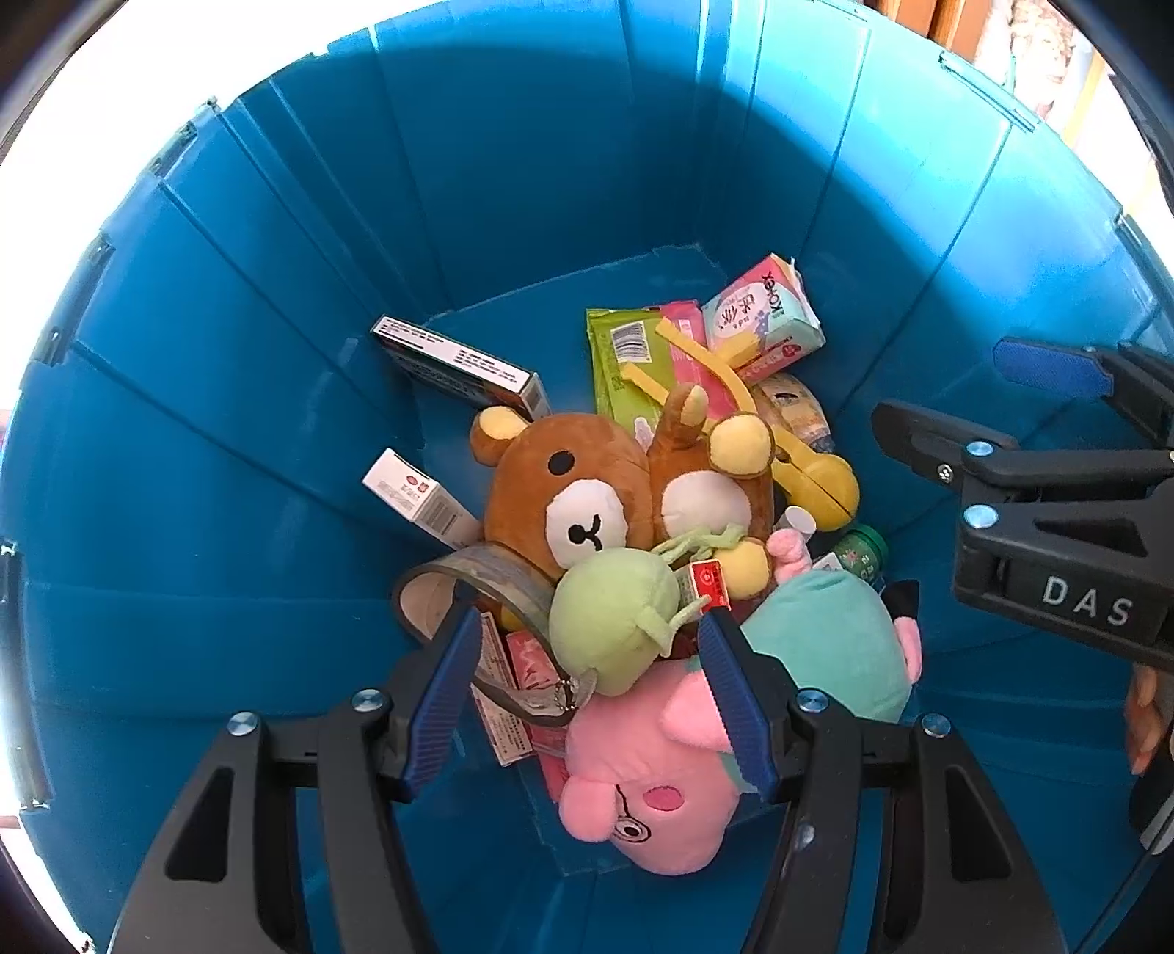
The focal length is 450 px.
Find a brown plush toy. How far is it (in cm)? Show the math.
Location: (572, 485)
Endpoints: (488, 499), (649, 475)
Span in the image = sqrt((649 - 488)^2 + (499 - 475)^2) = 163 px
Real span: about 9.1 cm
Depth = focal length * real span / span in the image = 450 * 9.1 / 163 = 25.1 cm
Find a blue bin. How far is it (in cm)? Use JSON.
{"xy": [475, 170], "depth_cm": 27.1}
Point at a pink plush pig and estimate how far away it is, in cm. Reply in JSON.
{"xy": [662, 796], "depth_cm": 16.7}
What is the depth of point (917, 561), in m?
0.249
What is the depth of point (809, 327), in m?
0.259
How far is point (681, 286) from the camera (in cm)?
38.4
